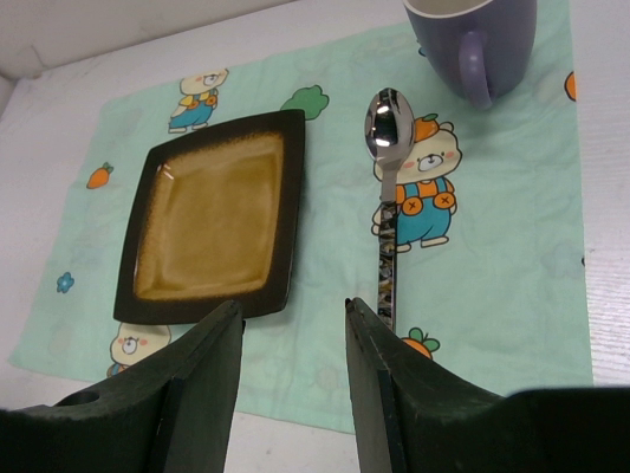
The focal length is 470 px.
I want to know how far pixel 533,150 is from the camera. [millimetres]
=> 333
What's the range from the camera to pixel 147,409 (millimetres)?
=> 66
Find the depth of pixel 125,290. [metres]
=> 0.442
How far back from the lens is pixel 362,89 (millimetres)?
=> 429
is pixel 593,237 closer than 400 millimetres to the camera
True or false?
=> True
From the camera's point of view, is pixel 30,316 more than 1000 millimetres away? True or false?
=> False
